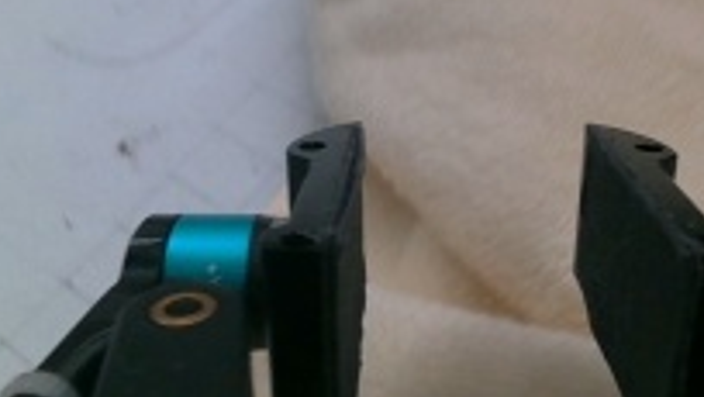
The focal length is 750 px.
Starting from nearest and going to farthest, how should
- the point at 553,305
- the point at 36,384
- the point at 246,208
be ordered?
the point at 36,384, the point at 553,305, the point at 246,208

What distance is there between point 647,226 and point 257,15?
18.7 centimetres

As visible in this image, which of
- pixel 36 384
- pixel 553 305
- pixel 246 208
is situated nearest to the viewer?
pixel 36 384

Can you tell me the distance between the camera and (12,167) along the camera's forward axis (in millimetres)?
219

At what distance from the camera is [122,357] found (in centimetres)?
6.7

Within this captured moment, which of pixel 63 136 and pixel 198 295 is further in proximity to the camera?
pixel 63 136

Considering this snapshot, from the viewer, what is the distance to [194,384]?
6.4cm

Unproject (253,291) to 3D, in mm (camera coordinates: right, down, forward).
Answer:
(-10, 10, 83)

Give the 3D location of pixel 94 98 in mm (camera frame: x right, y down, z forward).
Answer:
(-77, -31, 231)

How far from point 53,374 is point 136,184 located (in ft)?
0.48

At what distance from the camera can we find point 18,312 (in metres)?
0.20

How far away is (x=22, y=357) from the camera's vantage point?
189 mm

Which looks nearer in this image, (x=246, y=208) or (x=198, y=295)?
(x=198, y=295)

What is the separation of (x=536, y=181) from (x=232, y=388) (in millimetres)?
123

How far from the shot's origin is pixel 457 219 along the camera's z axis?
17.6cm

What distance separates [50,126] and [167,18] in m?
0.05

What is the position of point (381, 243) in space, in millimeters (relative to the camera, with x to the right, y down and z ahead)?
(8, 11, 195)

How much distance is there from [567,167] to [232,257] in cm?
10.9

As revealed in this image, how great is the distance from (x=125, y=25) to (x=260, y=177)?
0.08 meters

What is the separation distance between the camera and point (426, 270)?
7.53 inches

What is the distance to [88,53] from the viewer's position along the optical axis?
0.789ft

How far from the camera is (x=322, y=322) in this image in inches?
2.99
